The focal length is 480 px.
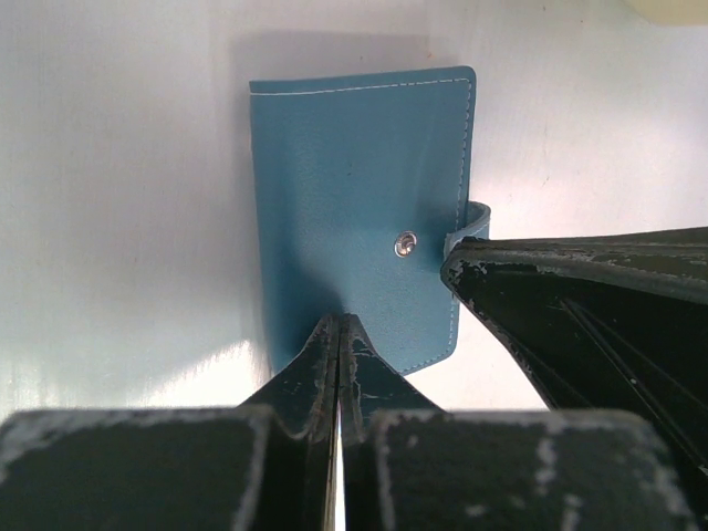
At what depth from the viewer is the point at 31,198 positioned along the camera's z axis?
3.89 inches

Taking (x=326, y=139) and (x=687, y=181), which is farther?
(x=687, y=181)

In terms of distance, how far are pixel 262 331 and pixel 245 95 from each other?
6.7cm

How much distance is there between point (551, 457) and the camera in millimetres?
32

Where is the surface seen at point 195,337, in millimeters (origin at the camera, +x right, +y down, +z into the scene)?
(-44, 20, 131)

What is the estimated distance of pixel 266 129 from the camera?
12.0cm

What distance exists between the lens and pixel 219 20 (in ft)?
0.36

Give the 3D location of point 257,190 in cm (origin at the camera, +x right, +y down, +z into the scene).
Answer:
(-2.6, -2.0, 12.7)

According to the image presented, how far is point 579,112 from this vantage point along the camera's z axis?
0.20m

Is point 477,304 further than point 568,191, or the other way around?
point 568,191

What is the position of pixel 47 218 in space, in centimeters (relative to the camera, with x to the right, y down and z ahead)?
(-6.7, -1.0, 10.2)

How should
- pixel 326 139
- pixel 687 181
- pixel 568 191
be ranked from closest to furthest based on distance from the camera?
1. pixel 326 139
2. pixel 568 191
3. pixel 687 181

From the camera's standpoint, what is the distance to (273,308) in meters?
0.14

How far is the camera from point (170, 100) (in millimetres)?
108

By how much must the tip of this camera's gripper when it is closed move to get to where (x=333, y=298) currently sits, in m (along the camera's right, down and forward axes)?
(-0.002, -0.008, -0.003)

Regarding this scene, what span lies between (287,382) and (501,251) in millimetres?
70

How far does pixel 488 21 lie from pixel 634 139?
0.12 meters

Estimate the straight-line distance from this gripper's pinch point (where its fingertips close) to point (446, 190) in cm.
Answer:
5.5

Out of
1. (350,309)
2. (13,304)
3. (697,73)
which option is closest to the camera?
(13,304)

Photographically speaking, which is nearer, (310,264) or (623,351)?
(623,351)

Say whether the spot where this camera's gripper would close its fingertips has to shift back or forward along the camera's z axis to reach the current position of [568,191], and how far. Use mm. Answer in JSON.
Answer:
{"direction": "forward", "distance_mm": 63}

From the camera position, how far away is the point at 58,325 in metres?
0.11

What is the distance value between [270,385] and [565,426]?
0.214ft

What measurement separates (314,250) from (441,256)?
50mm

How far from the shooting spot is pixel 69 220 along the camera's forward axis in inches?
4.10

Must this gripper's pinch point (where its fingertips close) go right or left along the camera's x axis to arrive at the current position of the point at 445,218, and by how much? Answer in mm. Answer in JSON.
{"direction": "right", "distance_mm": 35}
